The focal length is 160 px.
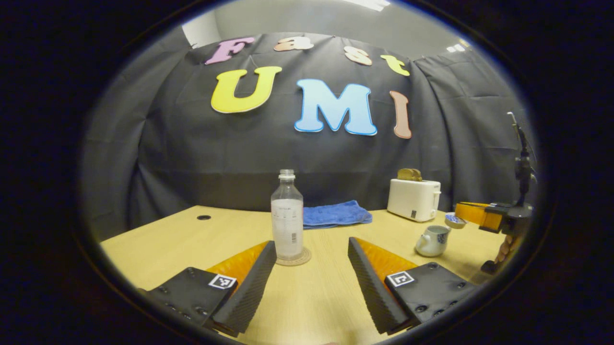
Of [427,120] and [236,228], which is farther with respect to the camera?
[427,120]

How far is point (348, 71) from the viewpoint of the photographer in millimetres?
615

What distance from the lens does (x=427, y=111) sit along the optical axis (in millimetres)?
707

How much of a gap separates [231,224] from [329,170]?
0.45 metres

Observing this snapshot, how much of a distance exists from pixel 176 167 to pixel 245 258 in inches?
29.76

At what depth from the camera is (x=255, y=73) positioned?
56.9 centimetres

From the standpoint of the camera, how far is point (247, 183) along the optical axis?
0.61m

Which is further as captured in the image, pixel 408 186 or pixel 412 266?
pixel 408 186

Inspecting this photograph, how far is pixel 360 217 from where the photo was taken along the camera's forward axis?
0.50 metres

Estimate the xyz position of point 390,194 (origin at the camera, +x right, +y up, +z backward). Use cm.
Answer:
(37.6, -9.7, -62.5)

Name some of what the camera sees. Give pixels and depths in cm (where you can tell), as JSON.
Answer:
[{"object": "white teapot", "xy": [431, 239]}, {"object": "clear water bottle", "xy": [287, 215]}, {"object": "round coaster", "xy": [300, 260], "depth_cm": 28.3}, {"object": "teapot lid", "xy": [453, 220]}]

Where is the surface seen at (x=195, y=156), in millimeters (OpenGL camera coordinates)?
(-516, 100, -562)

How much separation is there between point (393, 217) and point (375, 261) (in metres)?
0.57

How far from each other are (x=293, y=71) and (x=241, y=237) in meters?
0.82

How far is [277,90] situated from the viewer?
0.58 meters

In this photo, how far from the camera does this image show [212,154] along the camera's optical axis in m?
0.57

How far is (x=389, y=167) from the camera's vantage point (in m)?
0.66

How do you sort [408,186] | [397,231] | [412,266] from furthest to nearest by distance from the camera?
[408,186] > [397,231] > [412,266]
